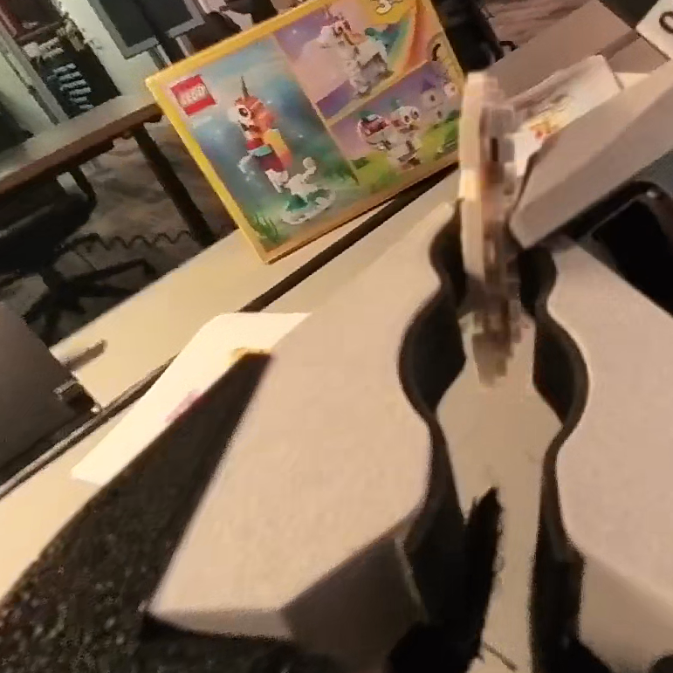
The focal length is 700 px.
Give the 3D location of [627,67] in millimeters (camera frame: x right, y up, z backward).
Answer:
(237, 221, -519)

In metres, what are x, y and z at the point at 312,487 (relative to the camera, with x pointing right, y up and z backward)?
(-0.001, -0.016, -0.080)

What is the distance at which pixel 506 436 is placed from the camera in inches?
10.24

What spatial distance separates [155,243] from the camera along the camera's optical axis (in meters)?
3.65

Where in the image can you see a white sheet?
(200, 388)

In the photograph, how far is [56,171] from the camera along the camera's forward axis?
2247mm

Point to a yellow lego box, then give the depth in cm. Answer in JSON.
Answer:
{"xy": [309, 115], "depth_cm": 48.7}

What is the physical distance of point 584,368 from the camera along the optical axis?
0.09 metres

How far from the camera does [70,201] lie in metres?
2.86

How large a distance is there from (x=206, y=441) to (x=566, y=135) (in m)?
0.08

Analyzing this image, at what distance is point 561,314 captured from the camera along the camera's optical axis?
9.9 centimetres

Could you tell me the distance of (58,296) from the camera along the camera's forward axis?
9.668ft

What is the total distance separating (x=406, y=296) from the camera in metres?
0.11
